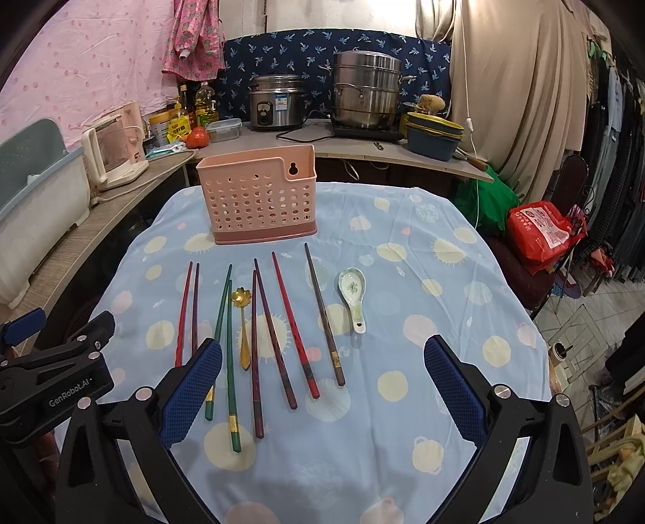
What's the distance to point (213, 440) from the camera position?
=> I'd say 187 mm.
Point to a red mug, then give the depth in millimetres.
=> I don't see the red mug anywhere in the frame.
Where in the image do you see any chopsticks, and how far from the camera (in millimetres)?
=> (272, 333), 286 mm
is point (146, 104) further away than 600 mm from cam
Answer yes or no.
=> Yes
